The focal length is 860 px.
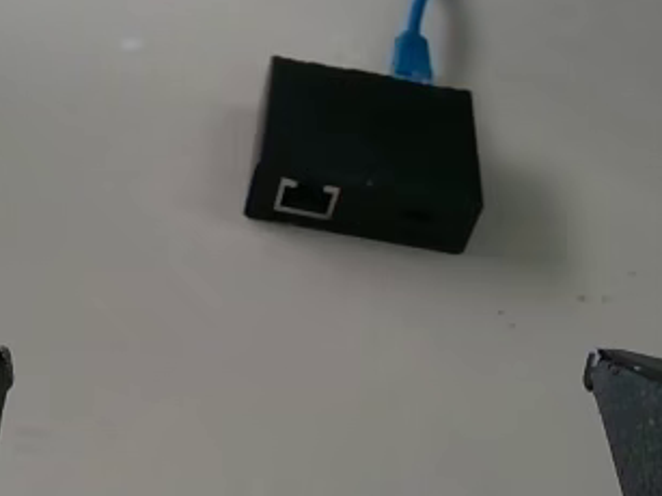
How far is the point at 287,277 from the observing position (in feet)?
0.663

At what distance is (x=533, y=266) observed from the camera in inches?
8.65

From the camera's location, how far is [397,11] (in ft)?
0.914

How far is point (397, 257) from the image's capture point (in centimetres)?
21.3

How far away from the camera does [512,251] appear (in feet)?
0.727

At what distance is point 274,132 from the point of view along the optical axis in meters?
0.208

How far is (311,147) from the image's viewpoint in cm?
20.7

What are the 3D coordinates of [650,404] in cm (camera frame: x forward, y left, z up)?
(9.2, -3.3, -1.6)

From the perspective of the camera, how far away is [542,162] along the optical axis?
0.803 ft

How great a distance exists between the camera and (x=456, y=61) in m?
0.266
